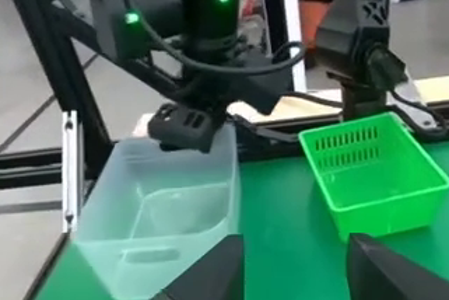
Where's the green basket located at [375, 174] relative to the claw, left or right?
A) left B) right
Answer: B
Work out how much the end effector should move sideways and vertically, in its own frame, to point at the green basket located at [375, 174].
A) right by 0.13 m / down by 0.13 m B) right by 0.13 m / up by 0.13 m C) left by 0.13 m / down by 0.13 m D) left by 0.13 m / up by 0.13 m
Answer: A
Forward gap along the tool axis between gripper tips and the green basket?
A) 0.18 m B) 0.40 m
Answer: B
